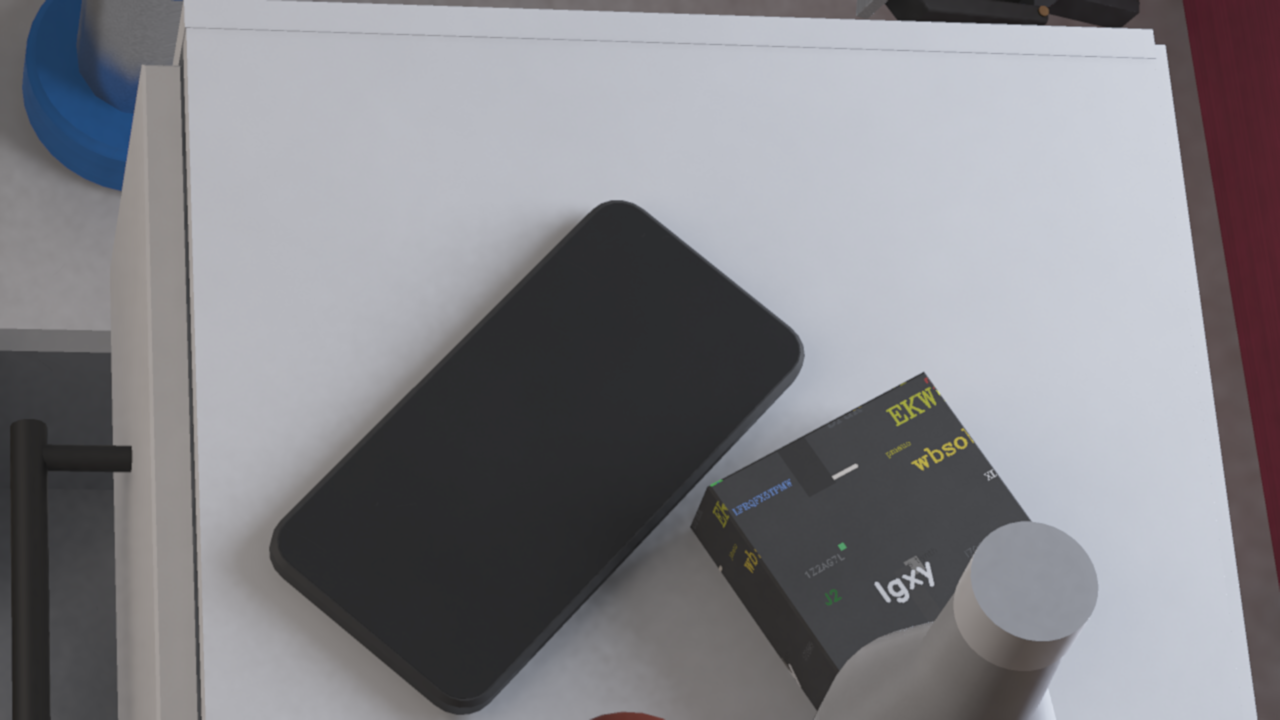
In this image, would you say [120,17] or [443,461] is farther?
[120,17]

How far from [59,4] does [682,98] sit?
824 mm

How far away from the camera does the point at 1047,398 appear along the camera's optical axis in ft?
4.491

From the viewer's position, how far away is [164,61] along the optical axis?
82.83 inches

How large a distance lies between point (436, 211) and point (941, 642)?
12.22 inches

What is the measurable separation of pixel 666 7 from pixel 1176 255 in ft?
2.911

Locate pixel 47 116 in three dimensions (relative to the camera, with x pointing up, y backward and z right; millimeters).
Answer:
(110, -2142, -268)

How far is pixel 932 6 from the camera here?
1.977 metres

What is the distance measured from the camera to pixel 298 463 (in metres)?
1.317

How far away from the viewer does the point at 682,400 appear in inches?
52.69

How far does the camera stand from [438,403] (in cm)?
132.4

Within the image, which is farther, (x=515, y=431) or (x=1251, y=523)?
(x=1251, y=523)

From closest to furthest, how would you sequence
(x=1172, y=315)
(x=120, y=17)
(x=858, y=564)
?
(x=858, y=564), (x=1172, y=315), (x=120, y=17)

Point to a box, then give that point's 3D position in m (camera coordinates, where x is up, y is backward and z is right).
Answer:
(855, 528), at (-0.047, -1.307, 0.060)

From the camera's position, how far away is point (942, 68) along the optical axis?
1415 millimetres

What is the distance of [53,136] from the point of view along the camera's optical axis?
214.9cm

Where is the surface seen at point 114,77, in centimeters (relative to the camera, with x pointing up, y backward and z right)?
(12.7, -212.4, -23.6)

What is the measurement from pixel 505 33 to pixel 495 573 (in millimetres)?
179
